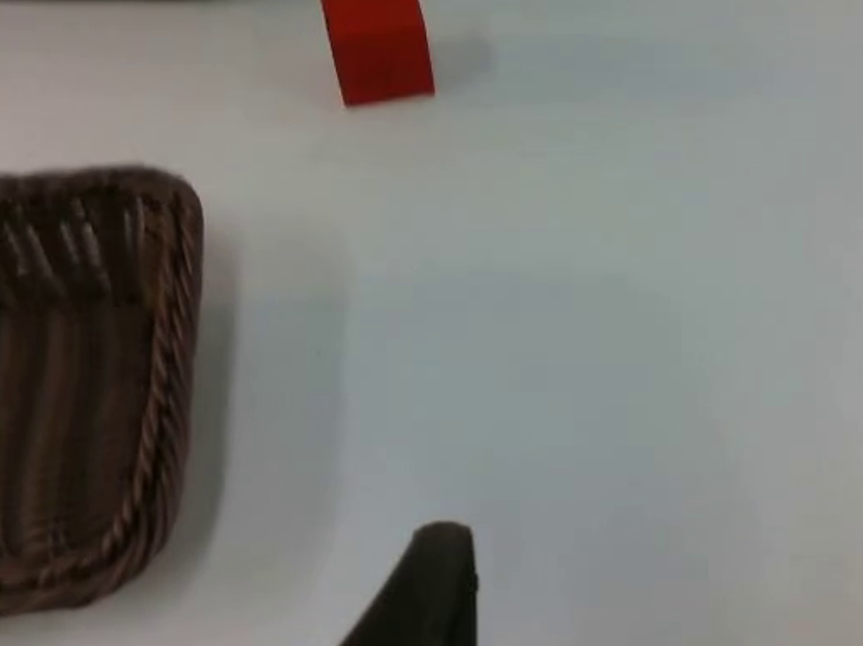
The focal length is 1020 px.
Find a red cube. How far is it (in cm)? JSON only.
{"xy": [373, 12], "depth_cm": 51.5}
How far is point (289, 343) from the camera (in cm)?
45.9
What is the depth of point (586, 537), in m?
0.40
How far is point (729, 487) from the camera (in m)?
0.41
